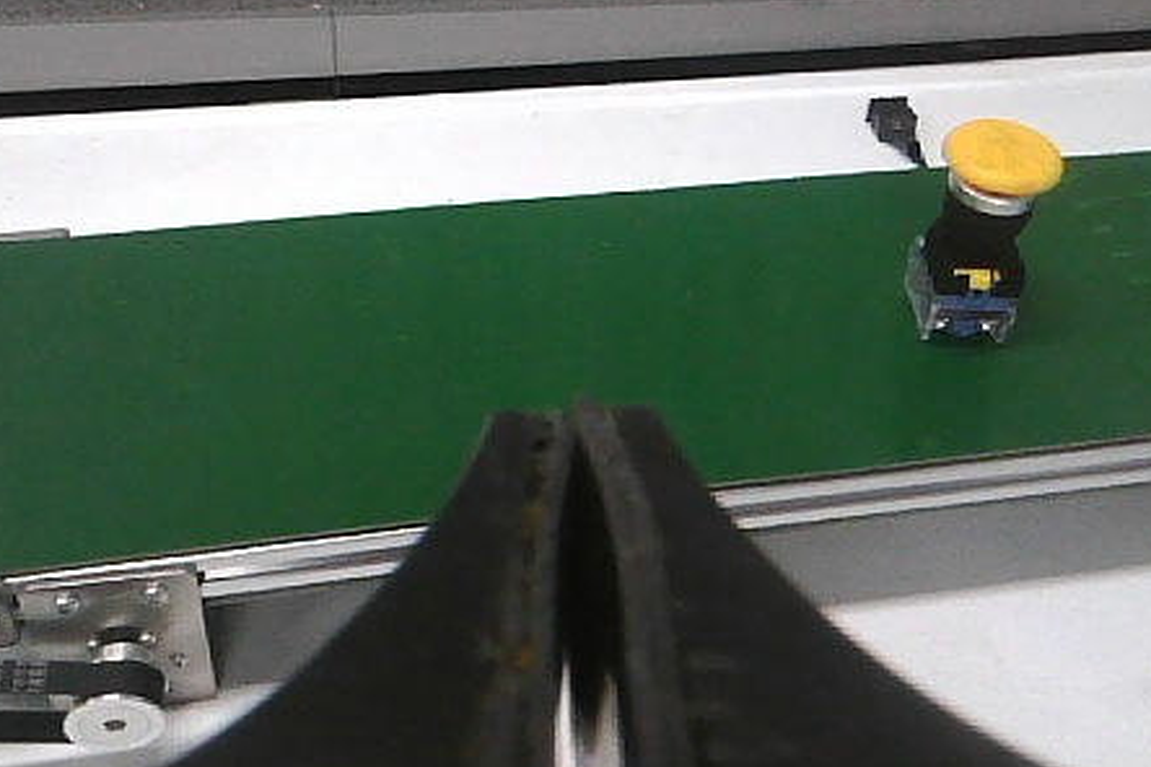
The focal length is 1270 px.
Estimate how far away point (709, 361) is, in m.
0.44
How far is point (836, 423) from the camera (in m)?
0.42
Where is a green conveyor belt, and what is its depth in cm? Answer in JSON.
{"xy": [24, 402], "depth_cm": 41.4}
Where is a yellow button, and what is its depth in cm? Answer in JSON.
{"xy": [1004, 156], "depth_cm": 41.4}
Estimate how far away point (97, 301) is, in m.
0.45
